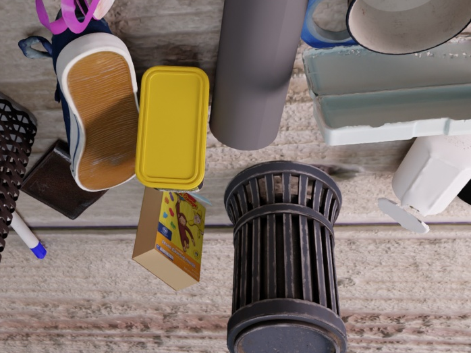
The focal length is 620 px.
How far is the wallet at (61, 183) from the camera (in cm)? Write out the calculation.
Endpoints: (37, 160), (86, 209)
Real size ≈ 9.8 cm
Size in the image = √((86 - 37)² + (209 - 160)²) = 69 px
Distance from the camera = focal length · real size / size in the image = 620 · 9.8 / 69 = 88.1 cm
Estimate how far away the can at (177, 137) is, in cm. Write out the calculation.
Endpoints: (176, 66), (168, 190)
Real size ≈ 14.1 cm
Size in the image = √((176 - 168)² + (190 - 66)²) = 124 px
Distance from the camera = focal length · real size / size in the image = 620 · 14.1 / 124 = 70.5 cm
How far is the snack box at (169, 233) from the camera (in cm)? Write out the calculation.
Endpoints: (187, 193), (173, 288)
Real size ≈ 13.3 cm
Size in the image = √((187 - 173)² + (288 - 193)²) = 96 px
Distance from the camera = focal length · real size / size in the image = 620 · 13.3 / 96 = 85.9 cm
